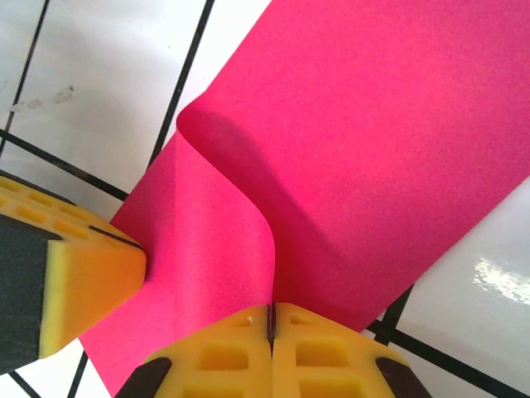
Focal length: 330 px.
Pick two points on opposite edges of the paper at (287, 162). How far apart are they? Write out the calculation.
Physical size ≈ 9.3 cm
Opposite edges: (213, 83), (405, 289)
Apparent size = √((405 − 213)² + (289 − 83)²) = 282 px
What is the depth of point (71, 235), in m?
0.098
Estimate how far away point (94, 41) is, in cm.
14.8
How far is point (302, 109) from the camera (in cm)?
10.5
